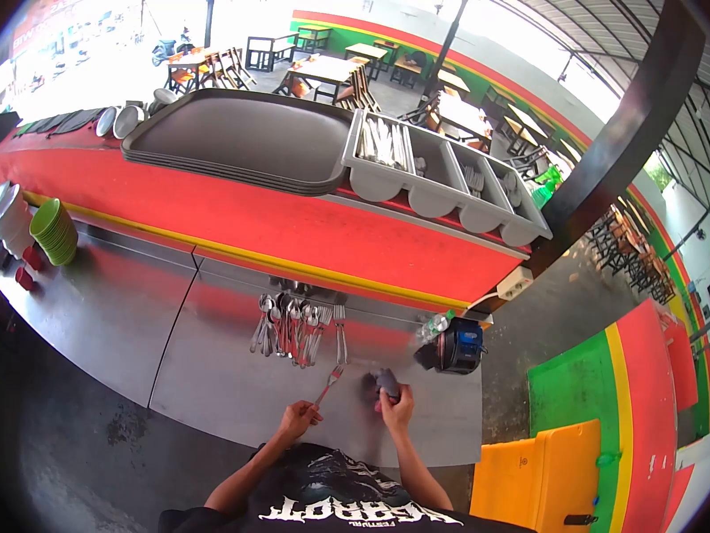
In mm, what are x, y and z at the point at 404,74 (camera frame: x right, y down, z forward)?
(1298, -5097, 5838)

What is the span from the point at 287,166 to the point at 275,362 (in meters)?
0.510

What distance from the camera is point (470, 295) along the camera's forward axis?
0.787 metres

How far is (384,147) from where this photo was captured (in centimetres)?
51.1

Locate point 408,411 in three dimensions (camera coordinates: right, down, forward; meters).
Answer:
(0.129, 0.350, 0.581)

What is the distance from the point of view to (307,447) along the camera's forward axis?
0.505 metres

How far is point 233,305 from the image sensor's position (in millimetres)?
781

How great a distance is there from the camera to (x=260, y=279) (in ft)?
2.703

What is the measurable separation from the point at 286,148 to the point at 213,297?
529 mm

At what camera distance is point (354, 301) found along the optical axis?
0.851m

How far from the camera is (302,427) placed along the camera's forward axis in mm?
517

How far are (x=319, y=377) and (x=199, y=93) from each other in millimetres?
924

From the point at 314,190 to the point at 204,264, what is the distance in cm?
53.3

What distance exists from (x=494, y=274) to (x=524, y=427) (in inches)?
68.76

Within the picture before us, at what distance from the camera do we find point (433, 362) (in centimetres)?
81.5

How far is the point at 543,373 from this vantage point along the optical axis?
1603mm

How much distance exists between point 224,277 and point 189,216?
0.242 meters

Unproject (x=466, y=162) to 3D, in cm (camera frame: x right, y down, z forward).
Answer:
(29.1, -27.2, 62.9)
